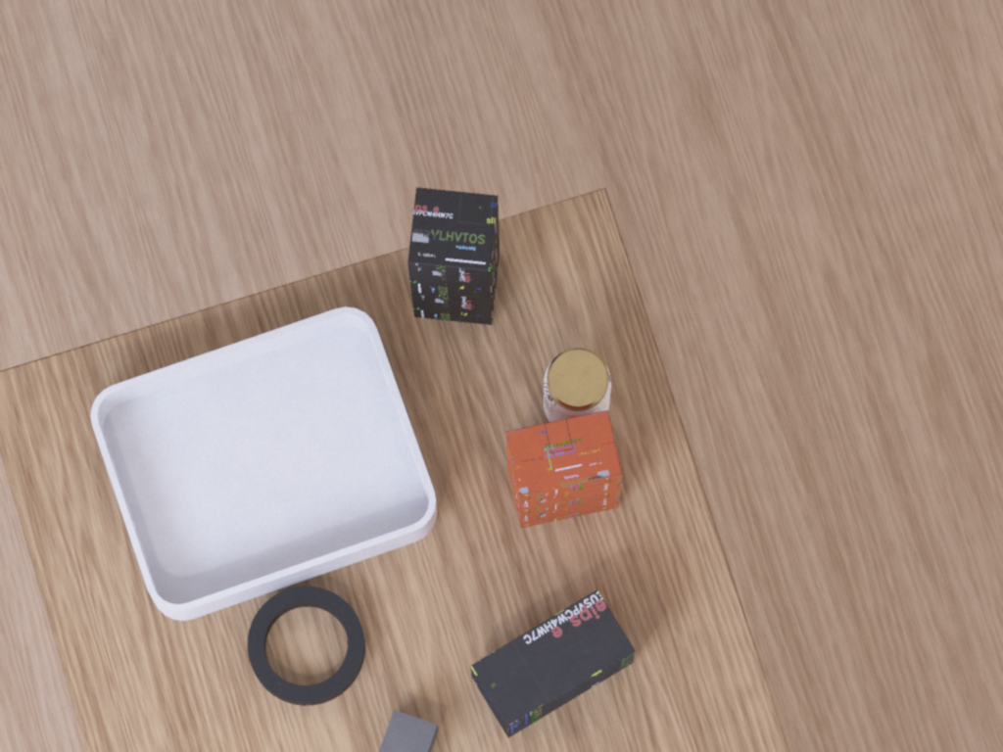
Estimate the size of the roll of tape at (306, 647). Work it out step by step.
True size ≈ 10.9 cm
Opposite edges: (285, 589), (327, 701)
Size in the image = sqrt((327 - 285)^2 + (701 - 589)^2) = 120 px
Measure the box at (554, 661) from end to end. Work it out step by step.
True size ≈ 13.8 cm
Opposite edges: (486, 703), (618, 624)
Size in the image = sqrt((618 - 486)^2 + (703 - 624)^2) = 154 px
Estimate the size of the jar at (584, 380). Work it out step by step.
True size ≈ 6.0 cm
Opposite edges: (544, 389), (609, 375)
Size in the image = sqrt((609 - 544)^2 + (389 - 375)^2) = 66 px
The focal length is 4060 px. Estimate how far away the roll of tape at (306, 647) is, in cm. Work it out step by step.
Depth = focal length * true size / size in the image = 4060 * 10.9 / 120 = 368.8 cm
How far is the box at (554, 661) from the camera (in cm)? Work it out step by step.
Depth = focal length * true size / size in the image = 4060 * 13.8 / 154 = 363.8 cm
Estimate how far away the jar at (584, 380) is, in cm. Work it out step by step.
Depth = focal length * true size / size in the image = 4060 * 6.0 / 66 = 369.1 cm
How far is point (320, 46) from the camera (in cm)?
463.3
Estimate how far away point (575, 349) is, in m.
3.651
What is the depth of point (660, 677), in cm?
370.4
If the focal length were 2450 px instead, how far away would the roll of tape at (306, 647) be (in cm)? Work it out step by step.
Depth = focal length * true size / size in the image = 2450 * 10.9 / 120 = 222.5 cm
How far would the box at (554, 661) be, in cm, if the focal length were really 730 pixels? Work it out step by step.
Depth = focal length * true size / size in the image = 730 * 13.8 / 154 = 65.4 cm
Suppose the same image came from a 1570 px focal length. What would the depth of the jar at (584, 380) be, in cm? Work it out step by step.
Depth = focal length * true size / size in the image = 1570 * 6.0 / 66 = 142.7 cm
